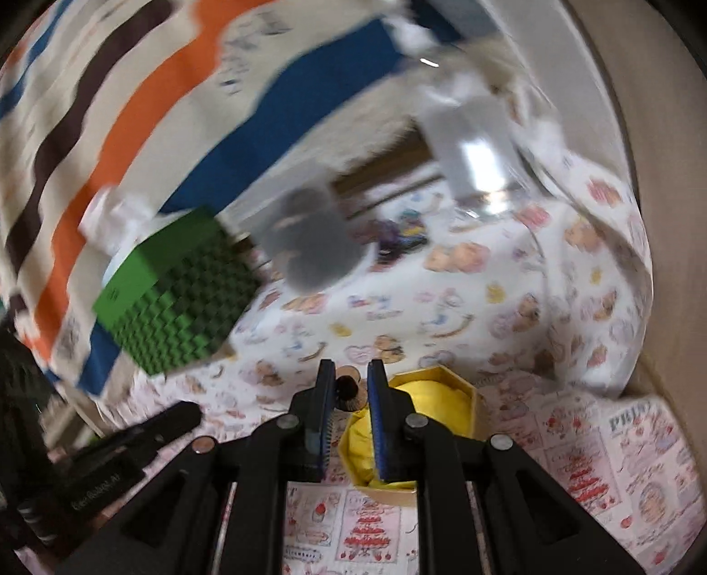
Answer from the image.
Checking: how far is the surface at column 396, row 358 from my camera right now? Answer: 0.252 m
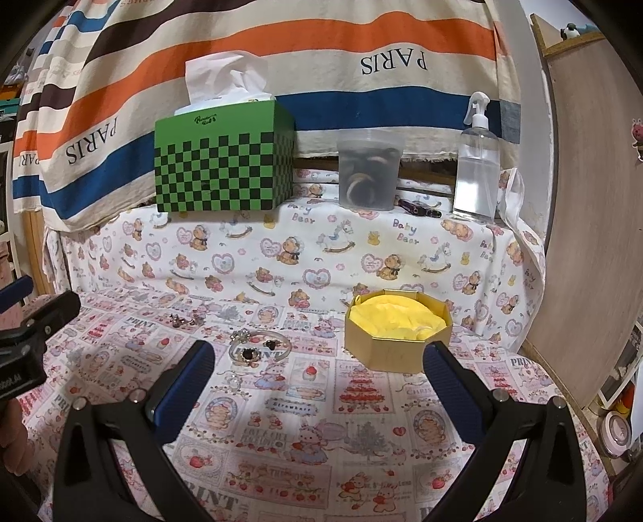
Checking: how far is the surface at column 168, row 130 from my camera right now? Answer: 0.237 m
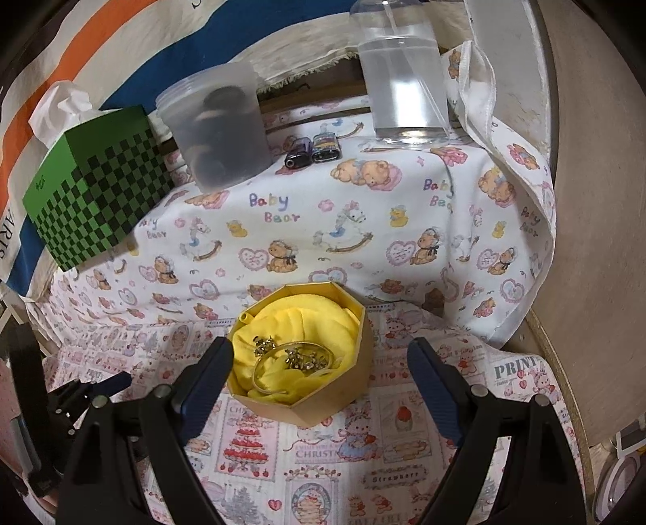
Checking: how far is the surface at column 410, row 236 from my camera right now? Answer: 0.196 m
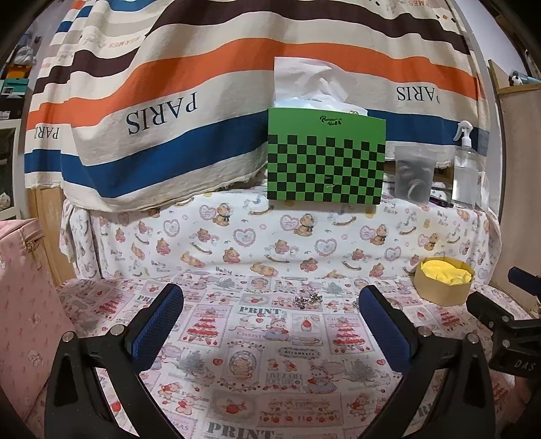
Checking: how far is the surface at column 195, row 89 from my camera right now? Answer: 0.262 m
